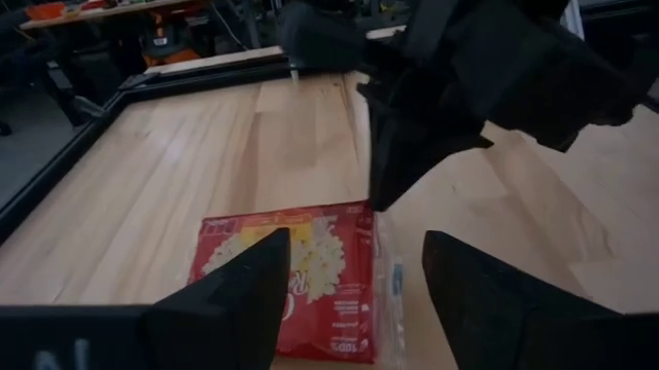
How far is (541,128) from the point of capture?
132mm

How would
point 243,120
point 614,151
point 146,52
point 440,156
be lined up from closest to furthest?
point 440,156 → point 614,151 → point 243,120 → point 146,52

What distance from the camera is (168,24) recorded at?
2.503 metres

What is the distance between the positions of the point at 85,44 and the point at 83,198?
2836 millimetres

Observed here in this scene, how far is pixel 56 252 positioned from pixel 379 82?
356mm

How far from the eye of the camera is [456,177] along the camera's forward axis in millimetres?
332

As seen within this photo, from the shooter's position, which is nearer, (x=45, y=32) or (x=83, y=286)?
(x=83, y=286)

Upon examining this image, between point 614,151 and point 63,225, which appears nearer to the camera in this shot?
point 614,151

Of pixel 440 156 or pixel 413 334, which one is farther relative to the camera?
pixel 413 334

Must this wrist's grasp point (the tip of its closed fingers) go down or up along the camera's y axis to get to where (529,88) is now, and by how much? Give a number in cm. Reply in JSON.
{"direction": "up", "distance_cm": 5.5}

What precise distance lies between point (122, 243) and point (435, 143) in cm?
30.7

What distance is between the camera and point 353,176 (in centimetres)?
35.4

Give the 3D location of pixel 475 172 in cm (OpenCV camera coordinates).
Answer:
(14.4, -1.6, 33.3)

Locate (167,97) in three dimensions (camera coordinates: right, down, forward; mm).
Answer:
(-295, -164, 595)

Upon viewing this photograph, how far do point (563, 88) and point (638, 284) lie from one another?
19.3 cm

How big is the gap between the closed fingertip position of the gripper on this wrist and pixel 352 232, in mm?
110

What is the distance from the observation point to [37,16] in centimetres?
245.9

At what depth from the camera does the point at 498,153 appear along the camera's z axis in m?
0.349

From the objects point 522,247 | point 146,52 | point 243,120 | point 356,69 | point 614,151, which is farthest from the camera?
point 146,52

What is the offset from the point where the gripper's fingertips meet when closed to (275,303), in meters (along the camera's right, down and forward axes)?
(-0.024, 0.011, -0.025)

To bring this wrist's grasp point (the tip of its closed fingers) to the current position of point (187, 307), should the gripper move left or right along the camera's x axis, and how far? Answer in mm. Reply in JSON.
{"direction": "left", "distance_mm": 35}

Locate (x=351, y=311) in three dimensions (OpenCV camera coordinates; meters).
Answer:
(0.012, 0.073, 0.196)

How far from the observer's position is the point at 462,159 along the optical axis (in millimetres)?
350

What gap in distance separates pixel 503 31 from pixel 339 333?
17.2 cm

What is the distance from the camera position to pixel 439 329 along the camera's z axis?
0.724 ft

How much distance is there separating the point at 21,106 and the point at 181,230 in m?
4.129

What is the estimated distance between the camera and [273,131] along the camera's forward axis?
1.478 feet
